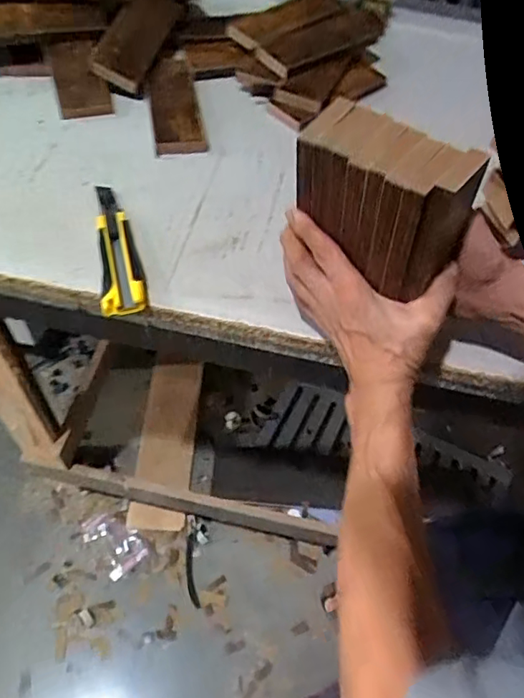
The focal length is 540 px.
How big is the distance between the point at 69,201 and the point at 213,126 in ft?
0.69

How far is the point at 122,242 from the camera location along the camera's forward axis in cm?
54.2

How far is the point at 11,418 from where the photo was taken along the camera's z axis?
36.33 inches

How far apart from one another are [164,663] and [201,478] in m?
0.38

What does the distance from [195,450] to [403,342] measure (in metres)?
0.94

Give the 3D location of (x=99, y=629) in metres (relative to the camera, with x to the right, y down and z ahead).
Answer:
(-0.316, 0.545, 1.053)

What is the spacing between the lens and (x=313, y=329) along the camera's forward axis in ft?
1.65

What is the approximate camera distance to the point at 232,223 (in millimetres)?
579

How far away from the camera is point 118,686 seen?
1.00 metres

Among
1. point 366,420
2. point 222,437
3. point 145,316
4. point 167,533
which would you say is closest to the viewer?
point 366,420

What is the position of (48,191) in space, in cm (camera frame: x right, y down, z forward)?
(-22.6, -16.7, 57.4)

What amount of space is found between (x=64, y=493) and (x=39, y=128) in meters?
0.80

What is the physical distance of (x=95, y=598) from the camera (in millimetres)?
1082

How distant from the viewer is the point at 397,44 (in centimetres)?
79.7

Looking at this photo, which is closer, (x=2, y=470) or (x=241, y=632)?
(x=241, y=632)

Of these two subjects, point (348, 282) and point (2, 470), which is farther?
point (2, 470)

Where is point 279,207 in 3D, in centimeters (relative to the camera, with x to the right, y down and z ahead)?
(2.0, -15.8, 60.7)

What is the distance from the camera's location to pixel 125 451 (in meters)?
1.28

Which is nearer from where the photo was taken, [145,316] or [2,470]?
[145,316]

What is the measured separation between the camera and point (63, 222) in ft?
1.81

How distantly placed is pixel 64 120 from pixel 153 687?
38.00 inches

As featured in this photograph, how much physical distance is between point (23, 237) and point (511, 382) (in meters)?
0.49

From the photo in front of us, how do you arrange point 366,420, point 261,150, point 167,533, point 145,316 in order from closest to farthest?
1. point 366,420
2. point 145,316
3. point 261,150
4. point 167,533
